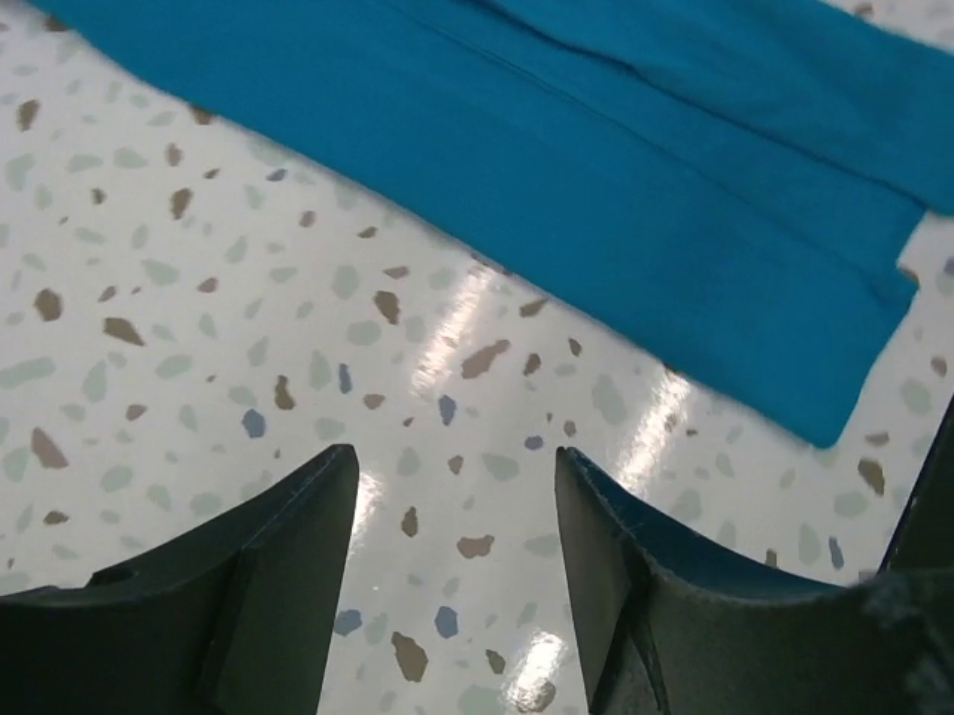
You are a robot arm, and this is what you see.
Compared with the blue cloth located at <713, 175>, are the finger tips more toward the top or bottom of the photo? Bottom.
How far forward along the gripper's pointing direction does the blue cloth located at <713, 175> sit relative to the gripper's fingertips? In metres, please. Approx. 0.216 metres.
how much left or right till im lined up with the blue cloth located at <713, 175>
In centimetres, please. 13.8 centimetres to the right.
